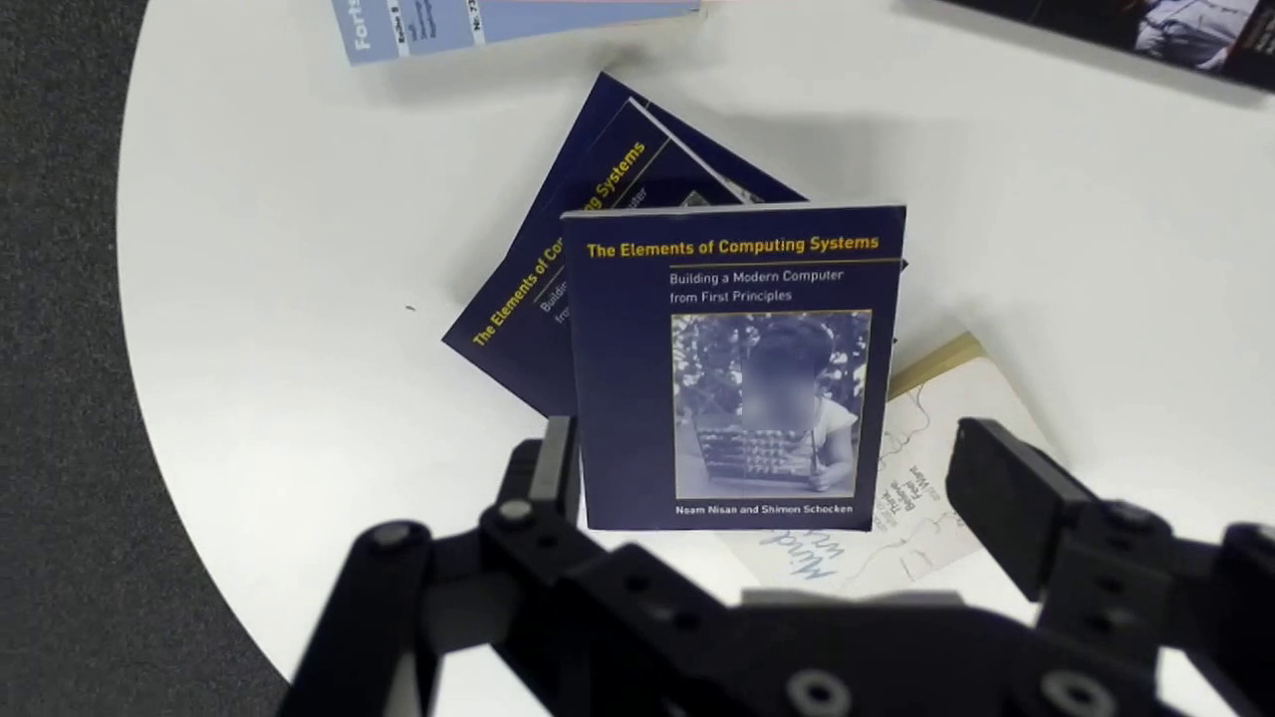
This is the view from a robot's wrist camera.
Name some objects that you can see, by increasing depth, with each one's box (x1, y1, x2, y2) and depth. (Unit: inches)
- dark blue book: [563, 204, 905, 531]; 17.1 in
- dark blue book: [443, 75, 800, 415]; 17.9 in
- cream book: [718, 335, 1053, 598]; 20.3 in

